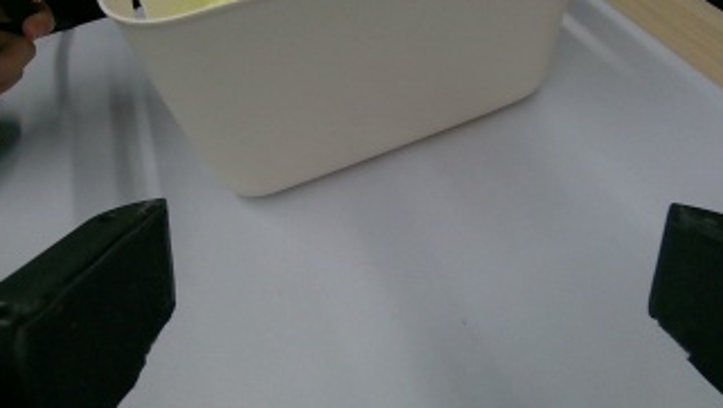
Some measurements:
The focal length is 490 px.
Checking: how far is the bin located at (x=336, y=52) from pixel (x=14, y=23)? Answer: 0.249 meters.
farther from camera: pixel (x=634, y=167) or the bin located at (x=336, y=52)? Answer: Pixel (x=634, y=167).
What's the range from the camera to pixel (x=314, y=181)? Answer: 0.330 meters.
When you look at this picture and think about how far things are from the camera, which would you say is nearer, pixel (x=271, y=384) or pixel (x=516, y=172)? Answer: Pixel (x=271, y=384).
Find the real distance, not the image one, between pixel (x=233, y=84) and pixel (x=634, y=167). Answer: 0.249 meters.
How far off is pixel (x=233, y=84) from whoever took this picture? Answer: 0.235 meters.
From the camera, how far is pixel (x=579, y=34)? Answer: 0.384 meters.
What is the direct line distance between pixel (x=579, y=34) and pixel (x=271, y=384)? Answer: 0.342 meters.
